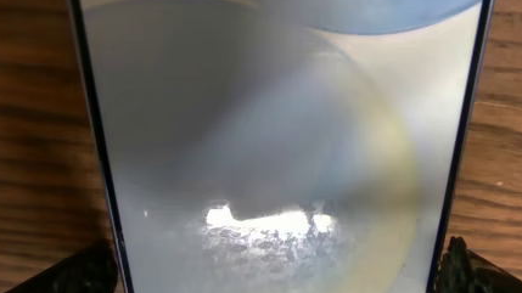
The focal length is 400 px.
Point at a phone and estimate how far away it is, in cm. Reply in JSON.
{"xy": [281, 23], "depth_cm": 7.5}
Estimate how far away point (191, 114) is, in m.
0.081
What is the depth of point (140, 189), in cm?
8.6
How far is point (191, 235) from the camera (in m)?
0.091
